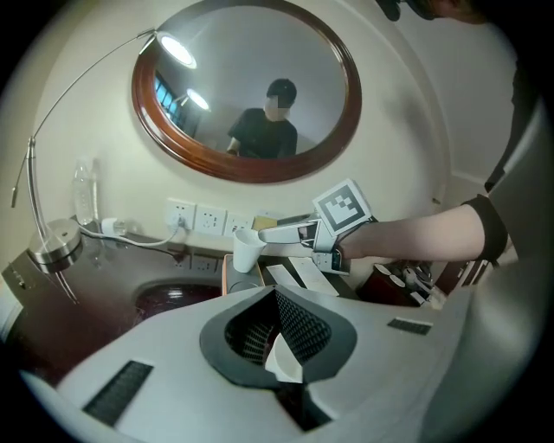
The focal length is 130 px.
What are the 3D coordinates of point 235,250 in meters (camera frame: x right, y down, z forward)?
(-0.092, 0.075, 0.297)

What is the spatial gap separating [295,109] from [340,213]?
0.371m

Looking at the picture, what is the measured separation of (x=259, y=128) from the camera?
1.078ft

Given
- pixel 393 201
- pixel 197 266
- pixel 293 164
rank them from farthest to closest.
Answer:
pixel 393 201 > pixel 197 266 > pixel 293 164

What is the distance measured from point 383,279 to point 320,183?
0.935m

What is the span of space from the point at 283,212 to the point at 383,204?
0.649m

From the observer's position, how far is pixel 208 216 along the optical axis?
0.382 metres

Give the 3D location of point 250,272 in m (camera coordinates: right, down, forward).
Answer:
(-0.062, 0.144, 0.327)

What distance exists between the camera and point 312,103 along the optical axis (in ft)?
1.112

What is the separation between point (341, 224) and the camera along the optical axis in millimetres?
177

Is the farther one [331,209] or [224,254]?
[224,254]

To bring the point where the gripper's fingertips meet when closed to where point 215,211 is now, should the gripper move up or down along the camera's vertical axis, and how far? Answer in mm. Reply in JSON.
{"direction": "up", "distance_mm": 76}

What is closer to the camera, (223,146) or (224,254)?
(223,146)

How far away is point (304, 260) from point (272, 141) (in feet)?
1.548

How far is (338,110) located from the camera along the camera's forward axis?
0.372 m

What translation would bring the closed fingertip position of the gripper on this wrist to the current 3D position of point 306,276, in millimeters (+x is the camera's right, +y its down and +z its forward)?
(112, 157, 334)

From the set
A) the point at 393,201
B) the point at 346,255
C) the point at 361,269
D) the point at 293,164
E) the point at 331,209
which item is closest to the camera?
the point at 331,209

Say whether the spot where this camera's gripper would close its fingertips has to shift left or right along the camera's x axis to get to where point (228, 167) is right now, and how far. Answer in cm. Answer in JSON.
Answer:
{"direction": "left", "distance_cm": 13.3}

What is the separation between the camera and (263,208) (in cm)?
43.7

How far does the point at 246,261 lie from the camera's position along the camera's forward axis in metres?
0.297

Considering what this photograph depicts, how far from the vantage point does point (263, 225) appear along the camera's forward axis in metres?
0.460

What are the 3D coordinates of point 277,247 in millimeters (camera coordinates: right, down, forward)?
(14, 117, 514)

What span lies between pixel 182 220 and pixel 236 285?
10.34 inches

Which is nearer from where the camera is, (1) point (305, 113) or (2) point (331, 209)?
(2) point (331, 209)

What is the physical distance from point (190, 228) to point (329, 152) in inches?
21.12

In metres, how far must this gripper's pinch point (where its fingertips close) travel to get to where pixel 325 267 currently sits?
0.138

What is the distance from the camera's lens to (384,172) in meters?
0.558
